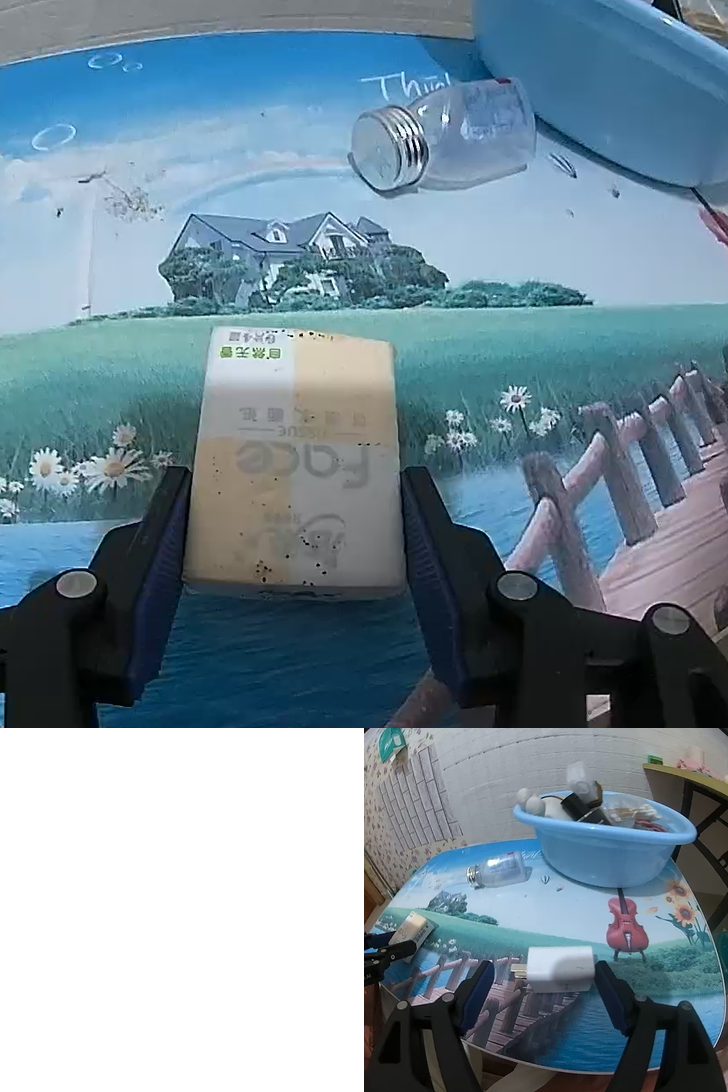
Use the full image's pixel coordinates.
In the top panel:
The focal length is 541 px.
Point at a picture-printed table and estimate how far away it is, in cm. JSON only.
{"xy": [78, 246], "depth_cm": 17.9}
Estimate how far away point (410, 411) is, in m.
0.149
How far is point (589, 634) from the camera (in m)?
0.065
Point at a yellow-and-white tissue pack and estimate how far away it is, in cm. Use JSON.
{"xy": [300, 468], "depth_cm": 10.9}
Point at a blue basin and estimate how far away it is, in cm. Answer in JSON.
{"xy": [633, 106], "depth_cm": 19.5}
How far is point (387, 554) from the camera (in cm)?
10.2
